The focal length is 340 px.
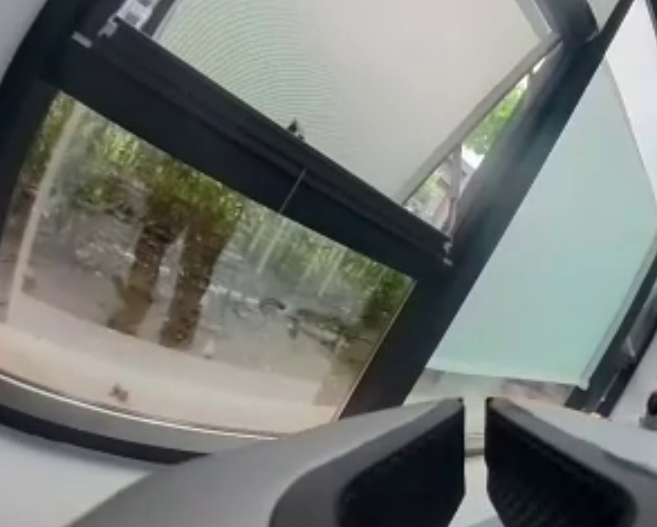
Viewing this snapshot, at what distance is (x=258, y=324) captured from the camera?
3.033 feet

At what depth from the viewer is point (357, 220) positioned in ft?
2.252

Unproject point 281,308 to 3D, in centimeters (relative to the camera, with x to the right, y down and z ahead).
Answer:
(-12.2, 11.5, 92.3)

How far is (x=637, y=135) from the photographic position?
110.2 centimetres

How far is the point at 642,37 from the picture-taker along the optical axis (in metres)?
0.847

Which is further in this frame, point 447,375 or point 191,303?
point 447,375

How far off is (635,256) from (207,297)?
2.177 meters

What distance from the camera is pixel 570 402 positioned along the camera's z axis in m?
1.797

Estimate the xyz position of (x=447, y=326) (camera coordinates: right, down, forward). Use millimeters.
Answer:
(304, 173, 860)

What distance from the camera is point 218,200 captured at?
2.549ft

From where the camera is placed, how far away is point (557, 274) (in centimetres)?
118.1

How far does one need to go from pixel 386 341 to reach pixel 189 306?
505 mm

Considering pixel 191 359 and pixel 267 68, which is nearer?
pixel 267 68

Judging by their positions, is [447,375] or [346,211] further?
[447,375]

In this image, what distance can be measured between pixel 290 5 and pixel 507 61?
2.069ft

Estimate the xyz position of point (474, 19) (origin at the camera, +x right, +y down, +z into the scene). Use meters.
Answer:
(0.342, -0.676, 0.731)

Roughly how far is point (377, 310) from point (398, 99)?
59.8 cm

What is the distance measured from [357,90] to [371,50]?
110 mm

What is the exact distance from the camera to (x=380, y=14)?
72.6cm

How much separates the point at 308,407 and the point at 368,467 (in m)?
1.066

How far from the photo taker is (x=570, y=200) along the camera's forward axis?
3.396ft
